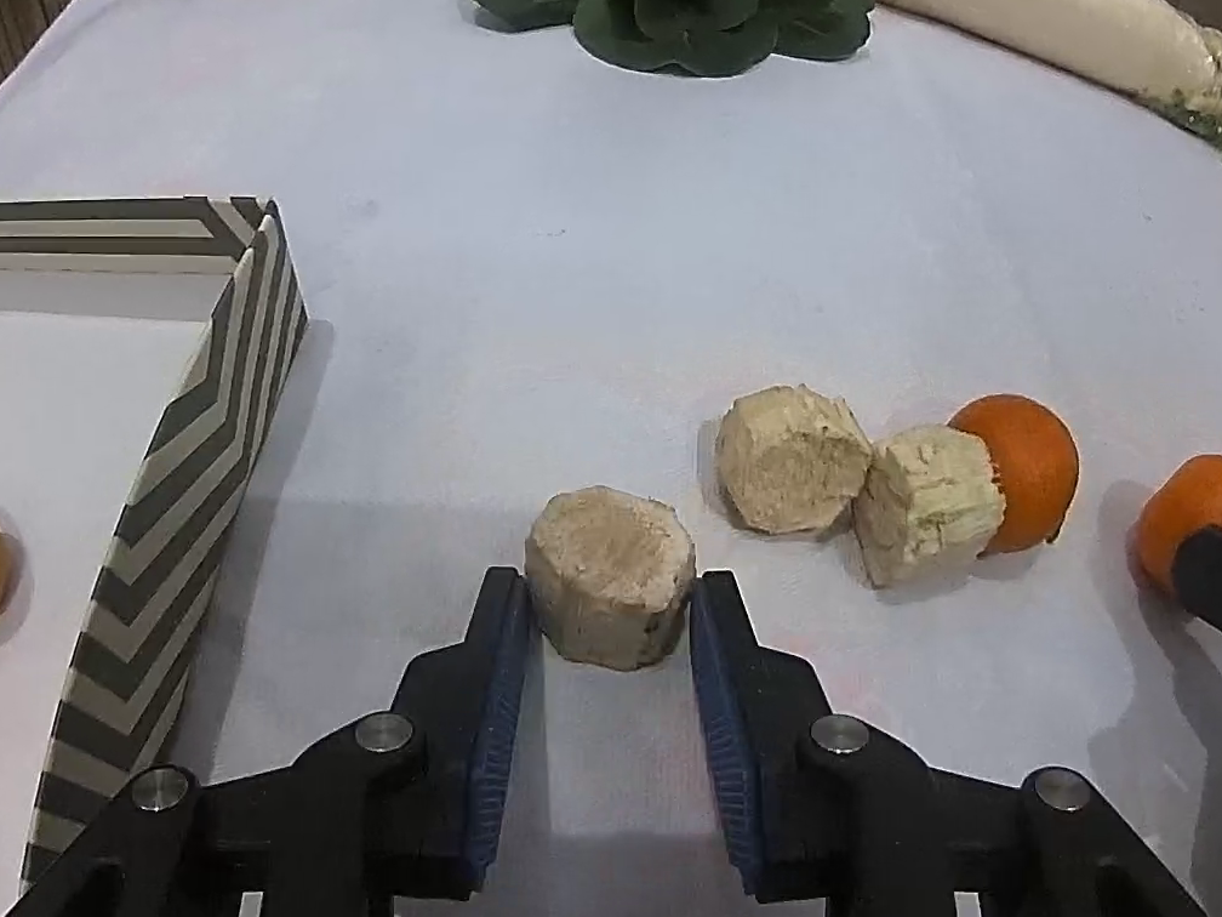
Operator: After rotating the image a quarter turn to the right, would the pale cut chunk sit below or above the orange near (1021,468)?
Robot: above
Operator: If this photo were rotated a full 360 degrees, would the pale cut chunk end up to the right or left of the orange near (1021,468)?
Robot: left
